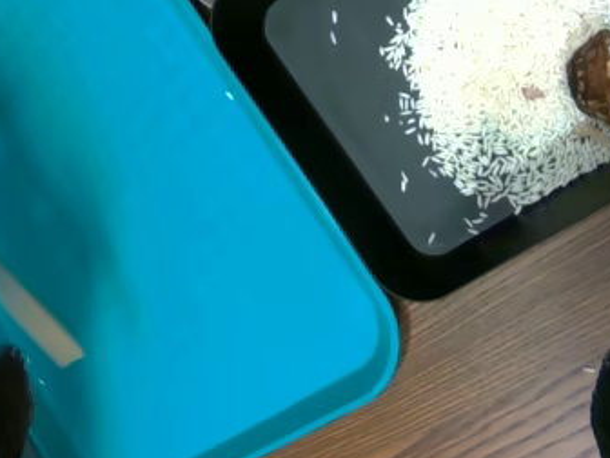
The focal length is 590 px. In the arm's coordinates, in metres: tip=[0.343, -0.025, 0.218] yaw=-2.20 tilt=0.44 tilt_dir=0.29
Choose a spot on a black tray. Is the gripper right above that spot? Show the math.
Black tray: pixel (296, 89)
Spot straight below the gripper: (464, 164)
Error right in the image ≈ -0.092 m
Error up in the image ≈ 0.036 m
Image right, in the arm's axes = (cos(yaw), sin(yaw)) = (cos(-2.20), sin(-2.20)) = (-0.589, -0.808)
Image up, in the arm's axes = (-sin(yaw), cos(yaw)) = (0.808, -0.589)
Move = error right * image right + error up * image up = -0.092 * (-0.589, -0.808) + 0.036 * (0.808, -0.589) = (0.083, 0.053) m
Target = tip + move = (0.343, -0.025) + (0.083, 0.053) = (0.426, 0.028) m
Length of the move = sqrt(0.083^2 + 0.053^2) = 0.098 m
Lined up (within 0.02 m)? 0.098 >= 0.02, so no
